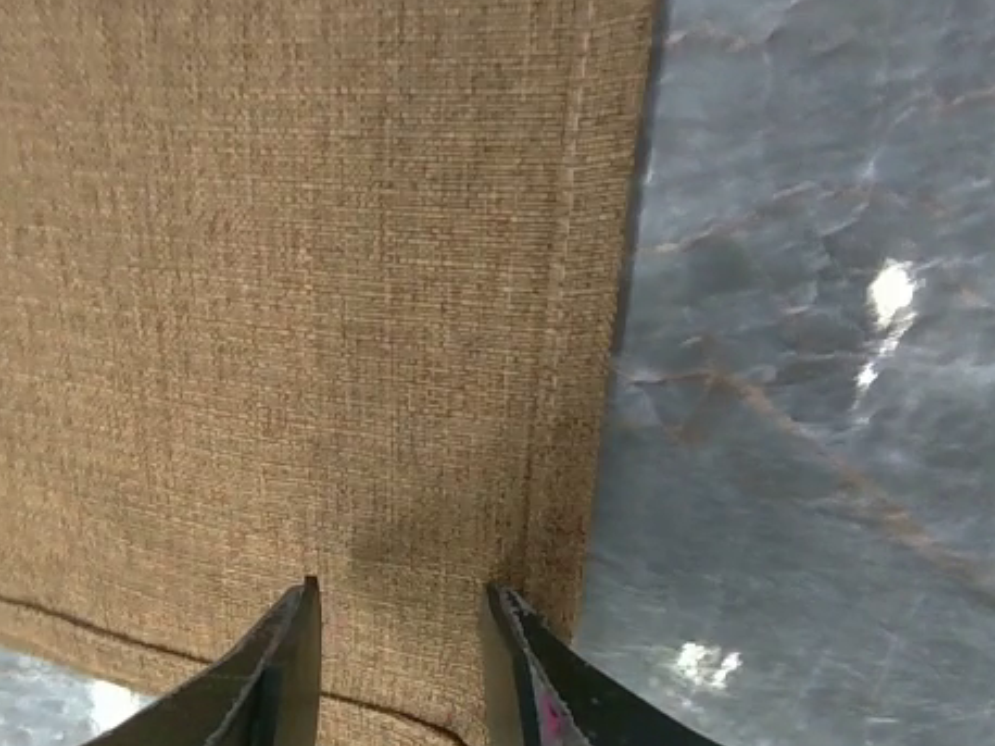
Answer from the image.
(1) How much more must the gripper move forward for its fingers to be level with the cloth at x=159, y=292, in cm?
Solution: 4.6 cm
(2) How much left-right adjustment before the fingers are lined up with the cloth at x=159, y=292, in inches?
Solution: 1.7 in left
